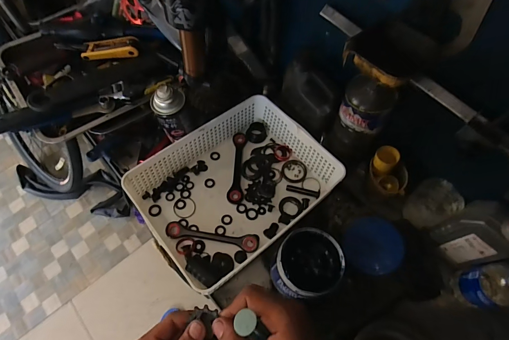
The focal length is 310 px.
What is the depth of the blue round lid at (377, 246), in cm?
57.6
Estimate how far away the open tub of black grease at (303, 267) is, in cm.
52.0
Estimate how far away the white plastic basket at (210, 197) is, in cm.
58.1
